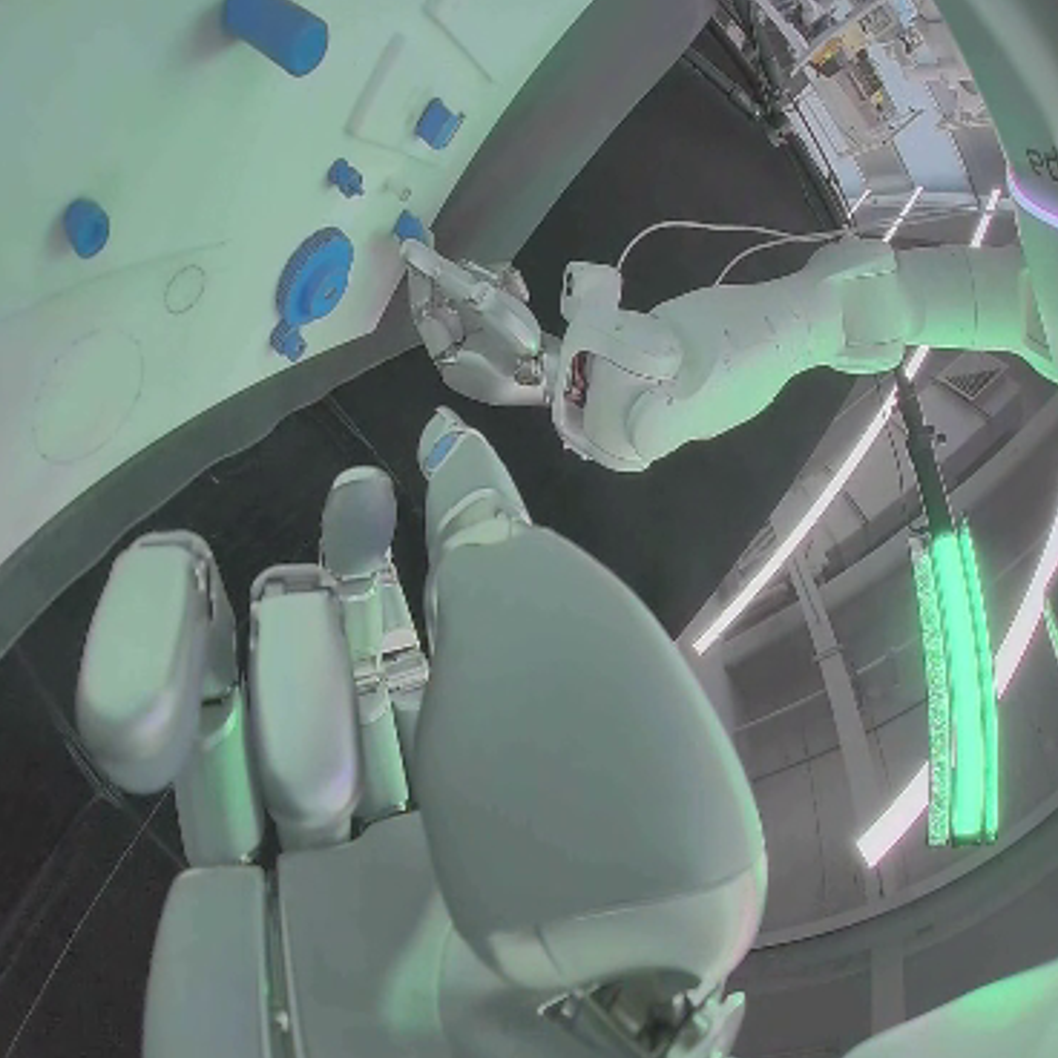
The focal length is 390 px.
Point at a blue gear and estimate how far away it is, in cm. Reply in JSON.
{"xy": [311, 286], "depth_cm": 20.8}
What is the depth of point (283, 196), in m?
0.148
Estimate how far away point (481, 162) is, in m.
0.281
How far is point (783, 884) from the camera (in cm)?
176.7
